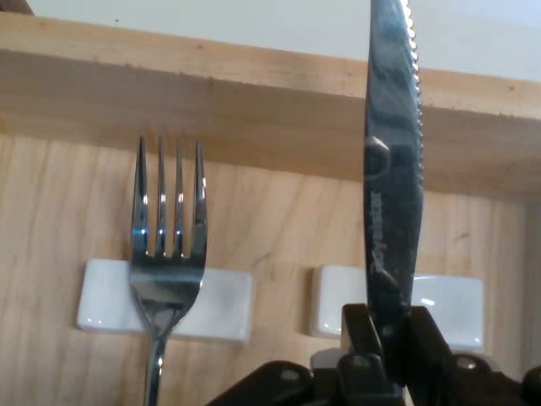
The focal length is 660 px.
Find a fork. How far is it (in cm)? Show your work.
Position in the image: (168, 262)
Opposite edges: (130, 292), (197, 296)
Apparent span = sqrt((197 - 130)^2 + (296 - 292)^2) = 67 px
Actual span ≈ 2.8 cm
Distance = focal length * actual span / apparent span = 660 * 2.8 / 67 = 27.6 cm
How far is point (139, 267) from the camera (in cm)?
27.8
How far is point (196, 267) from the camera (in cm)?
28.0
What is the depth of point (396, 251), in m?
0.172
